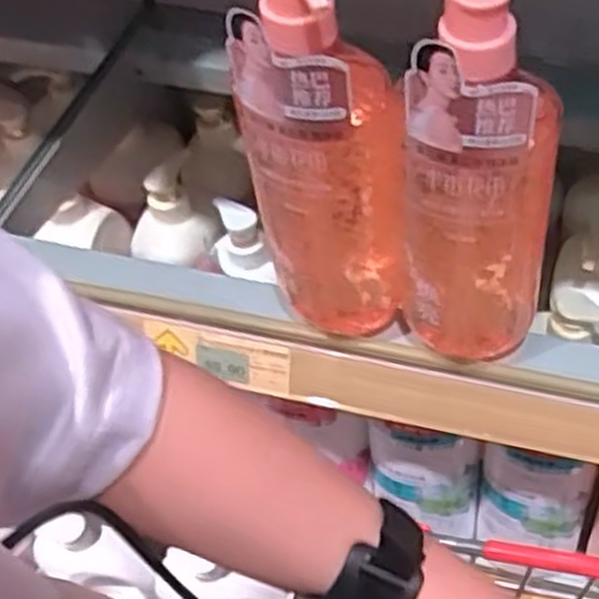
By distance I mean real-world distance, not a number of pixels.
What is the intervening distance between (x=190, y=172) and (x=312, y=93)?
1.574ft

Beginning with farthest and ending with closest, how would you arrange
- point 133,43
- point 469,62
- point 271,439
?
point 133,43, point 469,62, point 271,439

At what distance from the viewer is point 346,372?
59.5 cm

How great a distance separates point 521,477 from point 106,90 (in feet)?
1.702

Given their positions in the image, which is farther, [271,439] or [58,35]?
[58,35]

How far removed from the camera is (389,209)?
531 mm

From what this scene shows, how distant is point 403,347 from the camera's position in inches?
22.85

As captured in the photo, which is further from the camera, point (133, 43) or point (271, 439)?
point (133, 43)

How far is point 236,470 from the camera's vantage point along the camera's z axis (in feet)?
1.094

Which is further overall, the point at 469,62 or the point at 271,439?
the point at 469,62

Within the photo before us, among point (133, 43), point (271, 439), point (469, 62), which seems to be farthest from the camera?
point (133, 43)

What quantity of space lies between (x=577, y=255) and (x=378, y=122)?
31.3 centimetres

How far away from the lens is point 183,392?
34.0 cm

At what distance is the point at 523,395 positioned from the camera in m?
0.555

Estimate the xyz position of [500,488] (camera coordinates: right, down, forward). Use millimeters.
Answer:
(168, 158, 701)

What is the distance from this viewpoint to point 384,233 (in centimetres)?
54.4

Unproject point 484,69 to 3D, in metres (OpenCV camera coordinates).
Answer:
(0.088, -0.105, 0.421)

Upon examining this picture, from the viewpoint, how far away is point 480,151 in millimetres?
432

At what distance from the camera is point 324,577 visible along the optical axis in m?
0.353

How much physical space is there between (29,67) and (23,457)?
72.0cm

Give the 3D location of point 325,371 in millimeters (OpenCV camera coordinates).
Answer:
(19, 50, 599)

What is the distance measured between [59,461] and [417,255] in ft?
0.935

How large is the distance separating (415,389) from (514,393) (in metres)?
0.067
